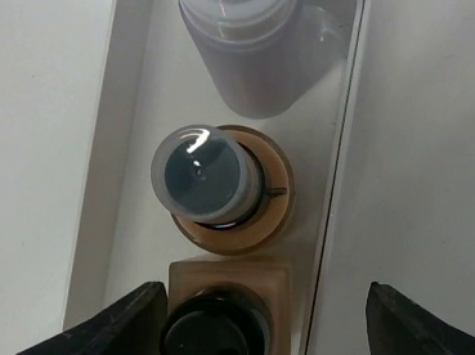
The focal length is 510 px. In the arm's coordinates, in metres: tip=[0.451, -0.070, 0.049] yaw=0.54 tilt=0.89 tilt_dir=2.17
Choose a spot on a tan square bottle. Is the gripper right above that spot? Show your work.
Tan square bottle: pixel (224, 349)
Spot straight below the gripper: (264, 295)
Gap right in the picture ≈ -0.003 m
Gap up in the picture ≈ -0.004 m
Picture right, in the arm's axes = (cos(yaw), sin(yaw)) = (cos(0.54), sin(0.54)) = (0.858, 0.514)
Picture up, in the arm's axes = (-sin(yaw), cos(yaw)) = (-0.514, 0.858)
Move = gap right × picture right + gap up × picture up = -0.003 × (0.858, 0.514) + (-0.004) × (-0.514, 0.858) = (-0.001, -0.005) m
Target = tip + move = (0.451, -0.070) + (-0.001, -0.005) = (0.450, -0.075) m
Distance to move = √((-0.001)² + (-0.005)²) = 0.005 m
Lined up (within 0.02 m)? 0.005 < 0.02, so yes
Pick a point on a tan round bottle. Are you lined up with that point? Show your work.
Tan round bottle: pixel (220, 182)
Spot straight below the gripper: (264, 295)
Gap right in the picture ≈ -0.003 m
Gap up in the picture ≈ 0.028 m
Picture right, in the arm's axes = (cos(yaw), sin(yaw)) = (cos(0.54), sin(0.54)) = (0.858, 0.514)
Picture up, in the arm's axes = (-sin(yaw), cos(yaw)) = (-0.514, 0.858)
Move = gap right × picture right + gap up × picture up = -0.003 × (0.858, 0.514) + 0.028 × (-0.514, 0.858) = (-0.017, 0.022) m
Target = tip + move = (0.451, -0.070) + (-0.017, 0.022) = (0.434, -0.048) m
Distance to move = √((-0.017)² + 0.022²) = 0.028 m
Lined up (within 0.02 m)? 0.028 ≥ 0.02, so no
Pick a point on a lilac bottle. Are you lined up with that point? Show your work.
Lilac bottle: pixel (240, 14)
Spot straight below the gripper: (264, 295)
Gap right in the picture ≈ -0.001 m
Gap up in the picture ≈ 0.065 m
Picture right, in the arm's axes = (cos(yaw), sin(yaw)) = (cos(0.54), sin(0.54)) = (0.858, 0.514)
Picture up, in the arm's axes = (-sin(yaw), cos(yaw)) = (-0.514, 0.858)
Move = gap right × picture right + gap up × picture up = -0.001 × (0.858, 0.514) + 0.065 × (-0.514, 0.858) = (-0.034, 0.055) m
Target = tip + move = (0.451, -0.070) + (-0.034, 0.055) = (0.417, -0.015) m
Distance to move = √((-0.034)² + 0.055²) = 0.065 m
Lined up (within 0.02 m)? 0.065 ≥ 0.02, so no
